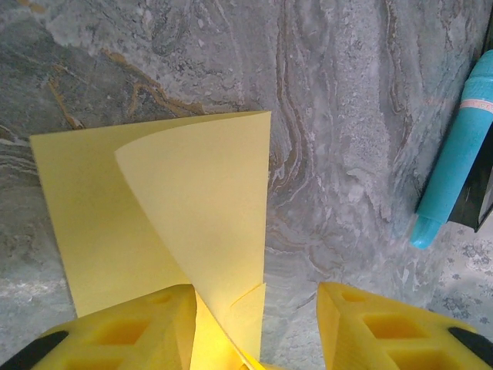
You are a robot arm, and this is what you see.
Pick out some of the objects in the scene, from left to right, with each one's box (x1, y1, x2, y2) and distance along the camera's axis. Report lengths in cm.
- folded yellow paper: [32, 113, 270, 369]; 11.6 cm
- teal marker: [411, 50, 493, 249]; 32.9 cm

